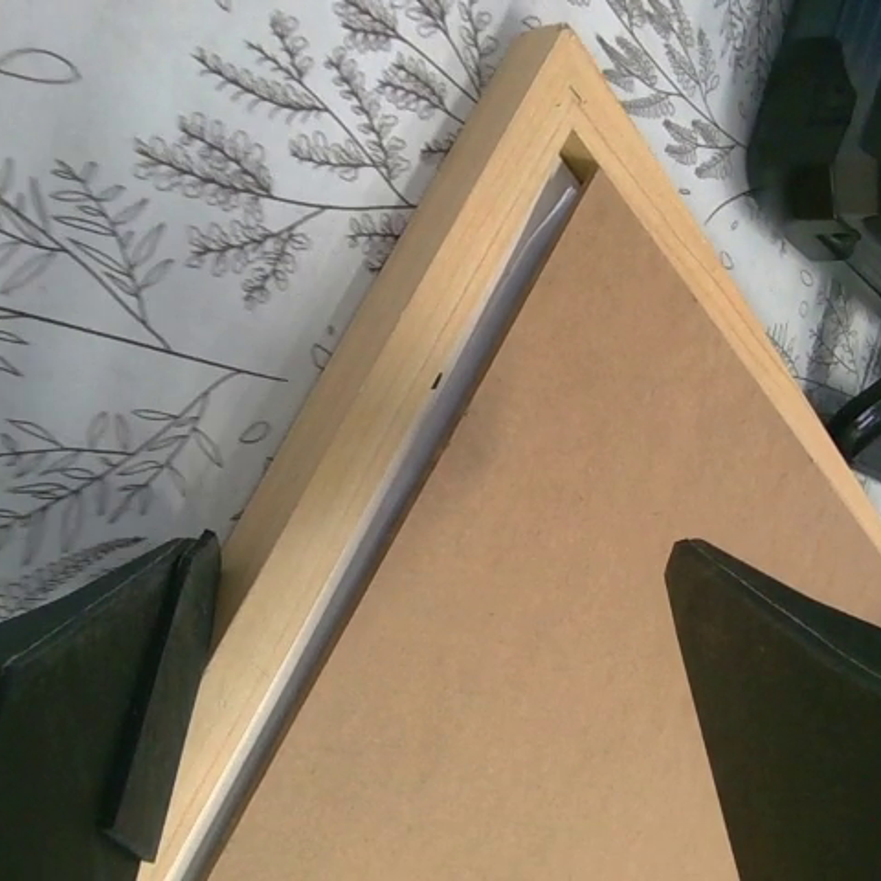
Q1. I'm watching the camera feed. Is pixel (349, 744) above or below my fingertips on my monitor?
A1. In the image, pixel (349, 744) is below the fingertips.

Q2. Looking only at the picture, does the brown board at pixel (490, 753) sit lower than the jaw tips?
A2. Yes.

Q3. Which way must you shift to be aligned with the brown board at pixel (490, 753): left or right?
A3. Pretty sure it's right.

